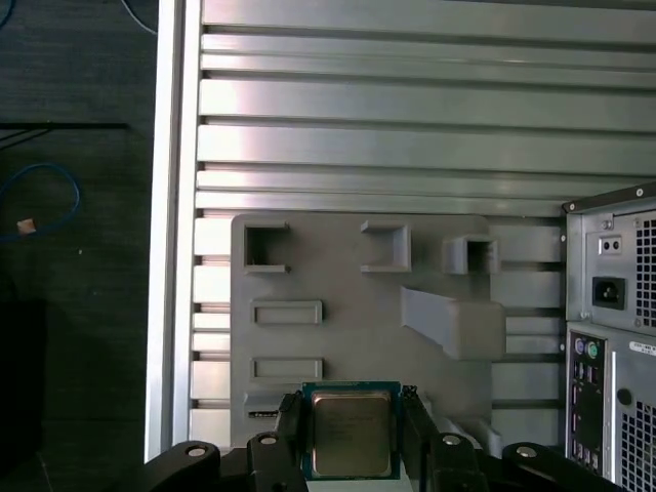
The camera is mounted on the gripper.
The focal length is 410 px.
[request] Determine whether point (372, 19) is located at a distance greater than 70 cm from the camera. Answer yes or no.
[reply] No
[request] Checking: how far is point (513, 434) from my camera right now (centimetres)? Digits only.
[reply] 34.6
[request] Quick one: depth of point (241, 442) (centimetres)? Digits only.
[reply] 32.7
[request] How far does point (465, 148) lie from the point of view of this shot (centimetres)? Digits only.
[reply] 35.3
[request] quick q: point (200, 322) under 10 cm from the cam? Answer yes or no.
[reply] No
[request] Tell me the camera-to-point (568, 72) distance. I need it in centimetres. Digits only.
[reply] 35.9
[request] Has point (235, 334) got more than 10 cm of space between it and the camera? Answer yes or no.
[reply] Yes
